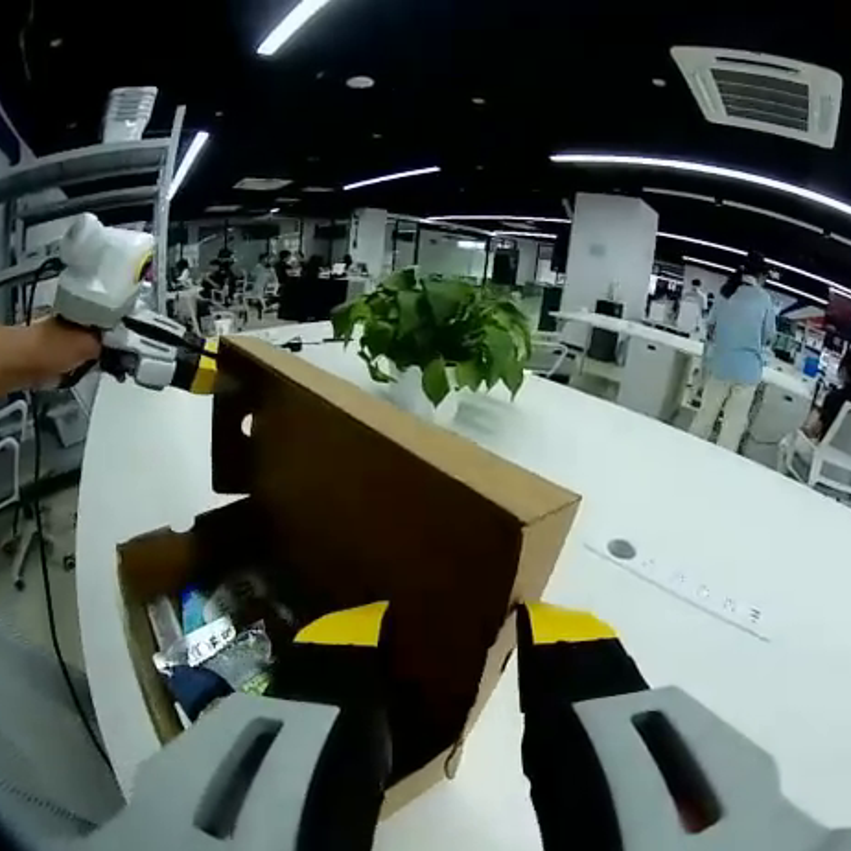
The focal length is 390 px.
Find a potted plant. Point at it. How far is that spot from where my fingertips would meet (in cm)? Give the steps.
Where the fingertips would meet: pixel (485, 593), depth ≈ 12.8 cm
Potted plant: pixel (428, 336), depth ≈ 61.7 cm
Ahead = object depth − fingertip depth = 61.7 − 12.8 = 48.9 cm
Right of the fingertips ≈ -5.1 cm
Down from the fingertips ≈ -21.6 cm
Total distance = √(ahead² + right² + down²) = √(48.9² + (-5.1)² + (-21.6)²) = 53.7 cm
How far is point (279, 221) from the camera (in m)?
5.458
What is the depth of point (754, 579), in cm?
39.3
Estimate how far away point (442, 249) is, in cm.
579.3
